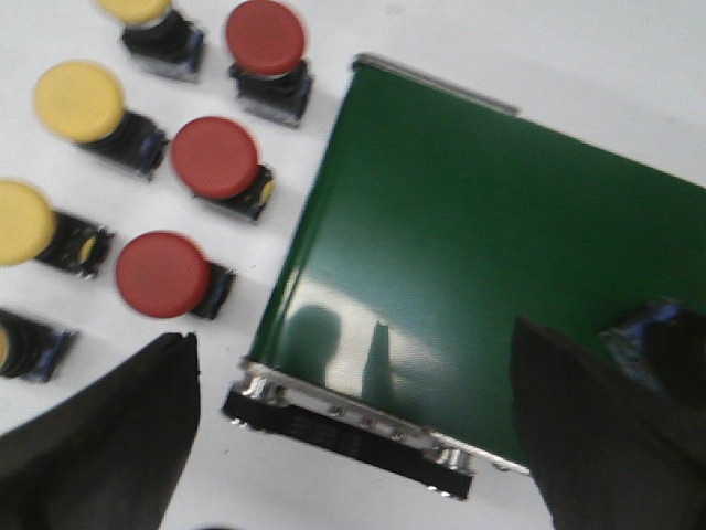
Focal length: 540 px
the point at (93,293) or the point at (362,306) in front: the point at (362,306)
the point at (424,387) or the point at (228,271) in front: the point at (424,387)
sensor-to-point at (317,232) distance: 24.0 cm
